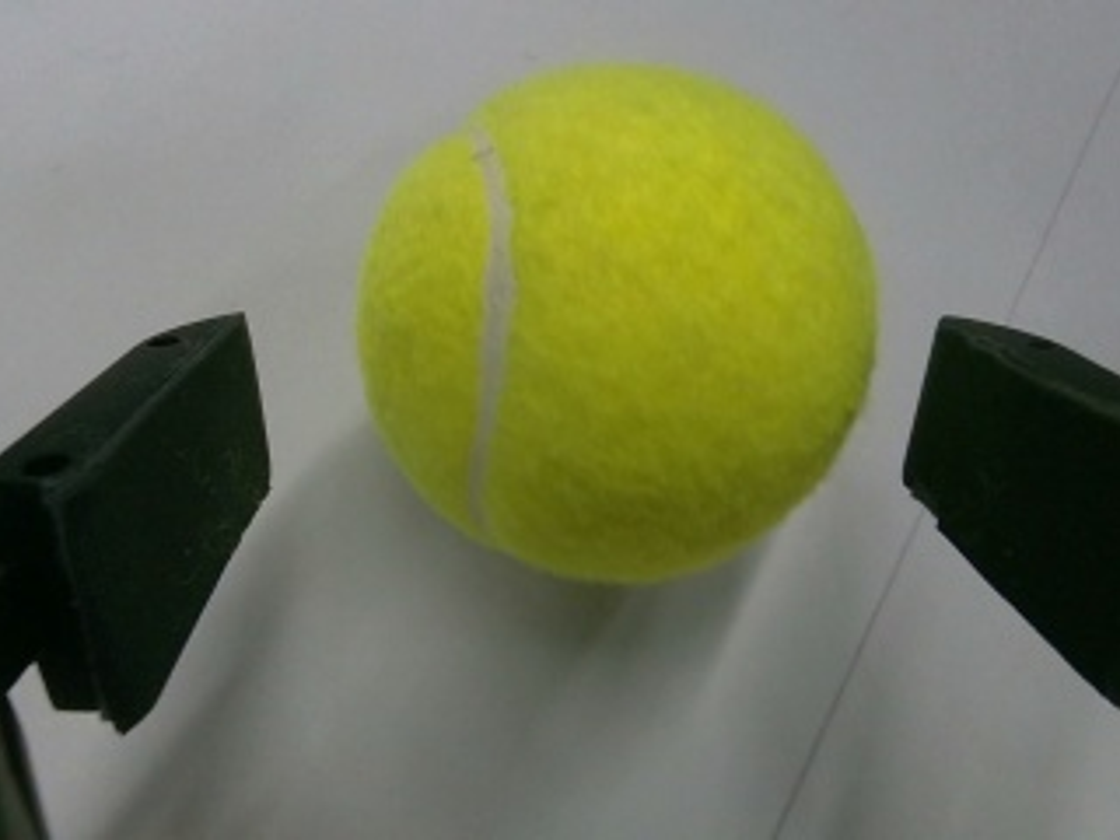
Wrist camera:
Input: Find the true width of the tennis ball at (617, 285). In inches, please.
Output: roughly 2.3 in
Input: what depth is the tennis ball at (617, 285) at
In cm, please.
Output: roughly 7.2 cm
